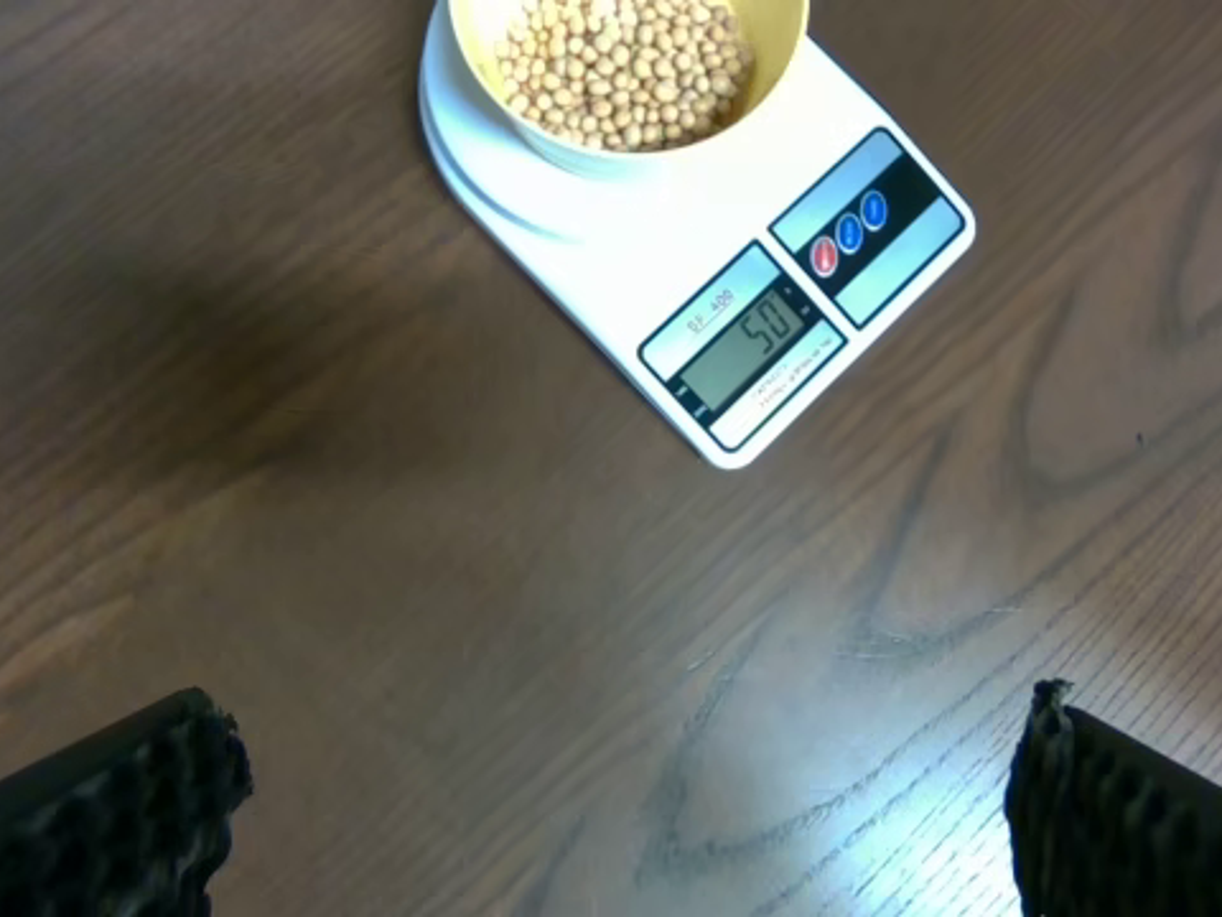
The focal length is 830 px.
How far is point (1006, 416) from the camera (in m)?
0.348
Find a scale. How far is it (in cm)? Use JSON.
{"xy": [731, 268], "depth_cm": 32.6}
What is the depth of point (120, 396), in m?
0.329
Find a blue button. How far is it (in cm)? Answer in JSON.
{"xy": [871, 205], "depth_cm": 33.6}
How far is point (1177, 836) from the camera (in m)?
0.072
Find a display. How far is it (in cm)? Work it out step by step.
Location: (765, 329)
Endpoints: (695, 393), (791, 306)
Span in pixels = √((791 - 695)² + (393 - 306)²) = 130 px
Actual span ≈ 5.3 cm
Distance = focal length · actual span / span in pixels = 830 · 5.3 / 130 = 33.8 cm
